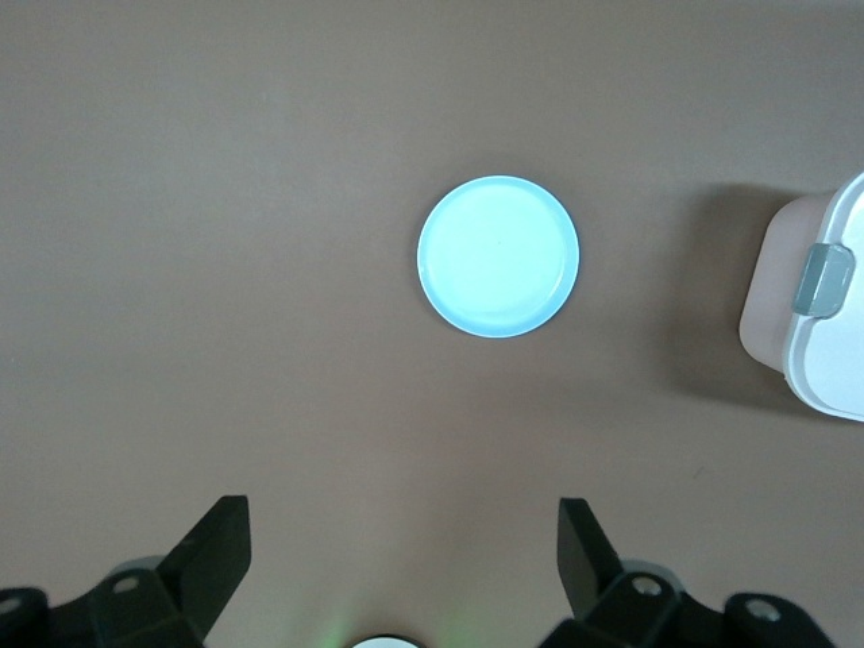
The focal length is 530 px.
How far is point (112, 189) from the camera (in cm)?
62.5
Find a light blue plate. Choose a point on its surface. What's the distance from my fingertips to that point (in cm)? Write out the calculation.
Where the fingertips would meet: at (403, 527), depth ≈ 16.4 cm
Light blue plate: at (500, 242), depth ≈ 61.4 cm
Forward = object depth − fingertip depth = 61.4 − 16.4 = 45.0 cm
Right of the fingertips ≈ 8.5 cm
Down from the fingertips ≈ -16.5 cm
Total distance = √(forward² + right² + down²) = √(45.0² + 8.5² + (-16.5)²) = 48.7 cm
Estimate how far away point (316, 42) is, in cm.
59.0
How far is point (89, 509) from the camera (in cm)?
69.8
